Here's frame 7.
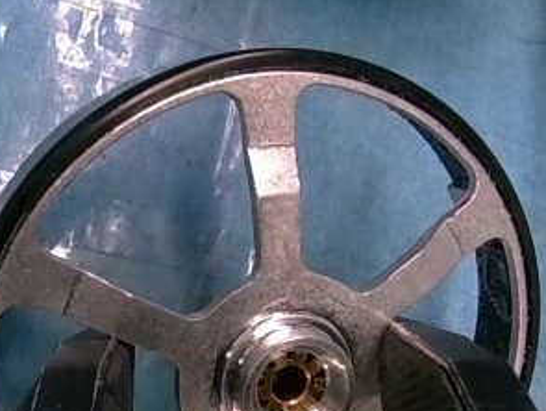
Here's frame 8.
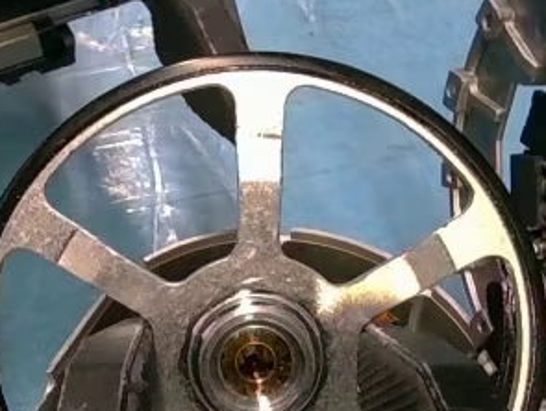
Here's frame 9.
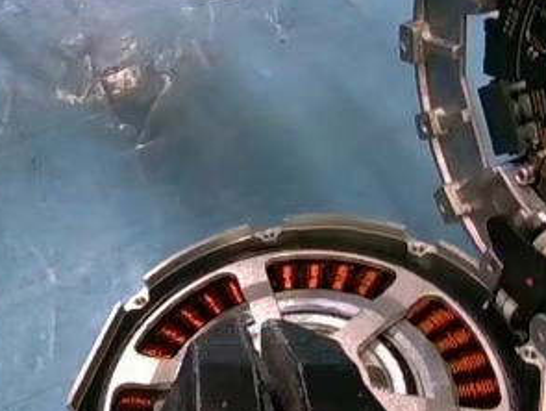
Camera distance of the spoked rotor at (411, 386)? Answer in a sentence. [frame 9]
The picture puts the spoked rotor at (411, 386) at a depth of 14.0 cm.
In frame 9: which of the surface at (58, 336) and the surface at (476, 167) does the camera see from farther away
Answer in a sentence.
Comparing the surface at (476, 167) and the surface at (58, 336), the more distant object is the surface at (58, 336).
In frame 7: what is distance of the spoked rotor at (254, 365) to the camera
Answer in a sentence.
The range from the camera to the spoked rotor at (254, 365) is 9.1 cm.
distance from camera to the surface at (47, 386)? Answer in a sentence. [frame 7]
The surface at (47, 386) appears at a camera distance of 7.5 cm.
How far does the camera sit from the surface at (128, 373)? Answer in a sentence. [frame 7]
From where the picture was taken, the surface at (128, 373) is about 8.8 cm away.
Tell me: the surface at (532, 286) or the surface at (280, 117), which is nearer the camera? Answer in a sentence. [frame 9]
Between the surface at (532, 286) and the surface at (280, 117), the one that comes first in depth is the surface at (532, 286).
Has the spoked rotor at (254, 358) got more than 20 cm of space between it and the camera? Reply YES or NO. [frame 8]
NO
